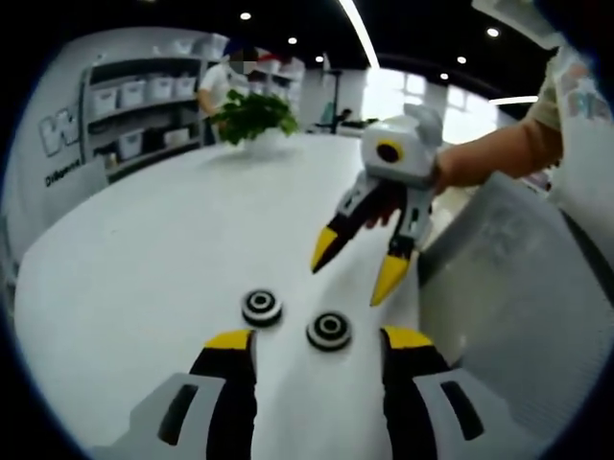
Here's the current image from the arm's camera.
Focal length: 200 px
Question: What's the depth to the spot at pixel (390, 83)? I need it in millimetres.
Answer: About 3576 mm from the camera.

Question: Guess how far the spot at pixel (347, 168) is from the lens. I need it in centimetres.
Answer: That's 70.2 cm.

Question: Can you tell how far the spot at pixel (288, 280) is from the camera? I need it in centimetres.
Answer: The spot at pixel (288, 280) sits about 25.0 cm away.

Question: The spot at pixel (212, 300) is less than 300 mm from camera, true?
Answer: yep

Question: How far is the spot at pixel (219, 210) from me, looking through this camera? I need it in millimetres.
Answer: Estimated at 389 mm.

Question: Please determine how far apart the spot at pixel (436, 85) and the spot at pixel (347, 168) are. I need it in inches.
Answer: About 196.6 in, straight-line.

